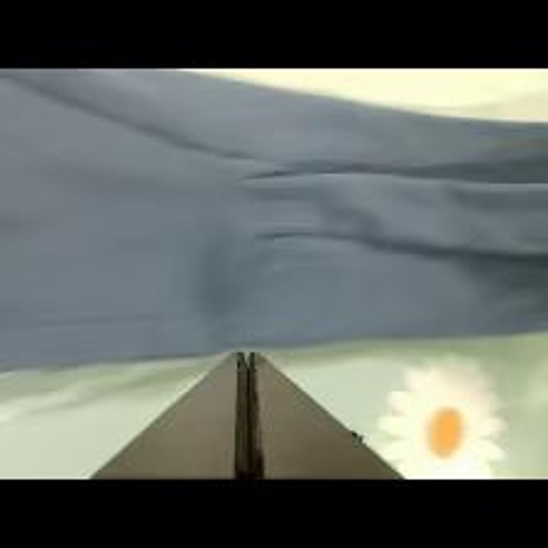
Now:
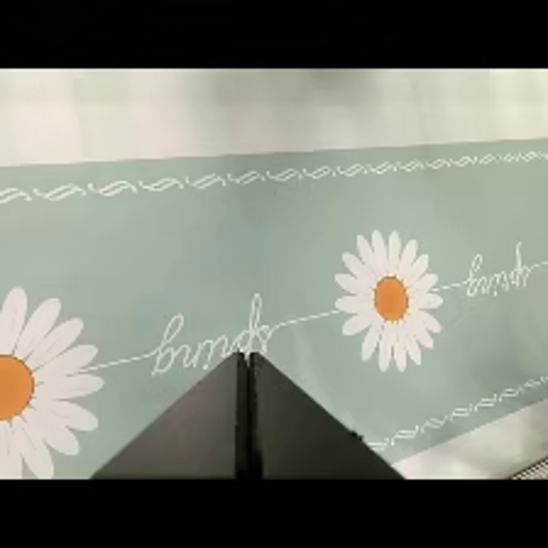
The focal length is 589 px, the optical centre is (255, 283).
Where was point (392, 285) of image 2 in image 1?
[447, 415]
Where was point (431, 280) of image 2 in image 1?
[490, 401]
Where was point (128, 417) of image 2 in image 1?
out of view
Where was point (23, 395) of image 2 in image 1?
out of view
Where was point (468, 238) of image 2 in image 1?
[532, 343]
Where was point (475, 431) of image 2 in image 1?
out of view
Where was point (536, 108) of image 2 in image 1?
out of view
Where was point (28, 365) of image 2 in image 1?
out of view
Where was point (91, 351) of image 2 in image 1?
out of view
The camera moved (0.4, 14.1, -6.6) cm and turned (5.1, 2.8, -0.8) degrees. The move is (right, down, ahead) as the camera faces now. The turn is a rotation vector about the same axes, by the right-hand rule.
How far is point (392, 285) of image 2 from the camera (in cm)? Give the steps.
Match in image 1: (447, 415)
Lens distortion: small
Corrected for the turn = (447, 415) rotated by (-5.1, -2.8, 0.8) degrees = (418, 471)
Parallax in y = 471 - 285 = 186 px
Pixels from centre = 471 - 283 = 188 px
Depth = (focal length · move down - pixels from centre · move ahead) / parallax = (589 · 14.1 - 188 · (-6.6)) / 186 = (8304.9 - (-1240.8)) / 186 = 9545.7 / 186 = 51.3 cm
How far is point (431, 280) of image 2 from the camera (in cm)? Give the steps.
Match in image 1: (490, 401)
Lens distortion: small
Corrected for the turn = (490, 401) rotated by (-5.1, -2.8, 0.8) degrees = (460, 457)
Parallax in y = 457 - 280 = 177 px
Pixels from centre = 457 - 283 = 174 px
Depth = (focal length · move down - pixels from centre · move ahead) / parallax = (589 · 14.1 - 174 · (-6.6)) / 177 = (8304.9 - (-1148.4)) / 177 = 9453.3 / 177 = 53.4 cm
